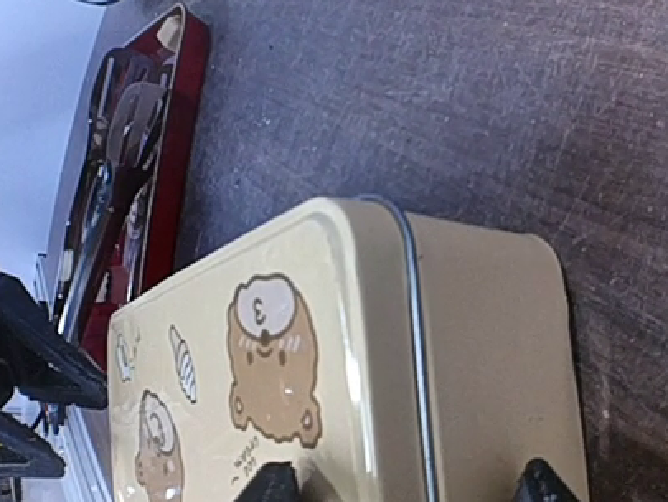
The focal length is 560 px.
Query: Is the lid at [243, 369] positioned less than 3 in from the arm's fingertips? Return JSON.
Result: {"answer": true}
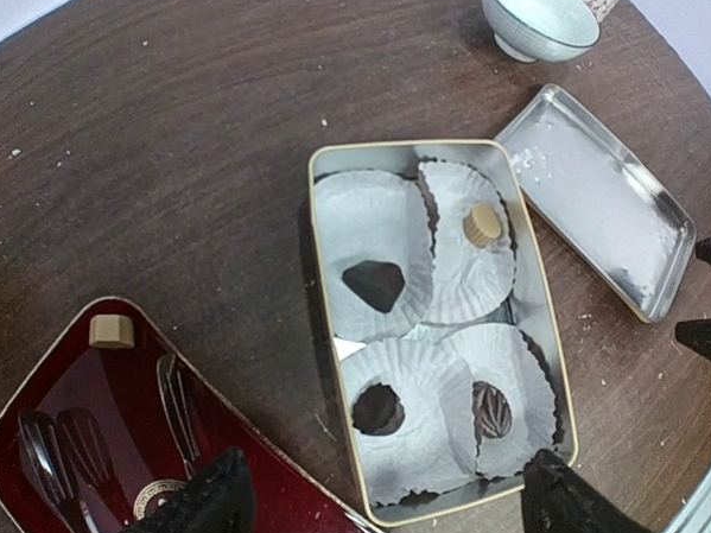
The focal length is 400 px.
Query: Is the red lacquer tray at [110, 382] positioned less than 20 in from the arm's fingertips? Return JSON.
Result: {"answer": true}
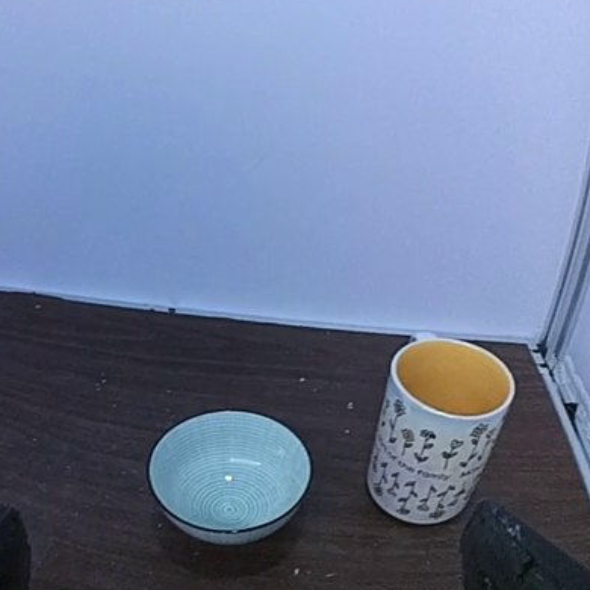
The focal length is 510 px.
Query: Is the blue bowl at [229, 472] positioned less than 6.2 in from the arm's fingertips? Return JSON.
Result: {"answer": false}
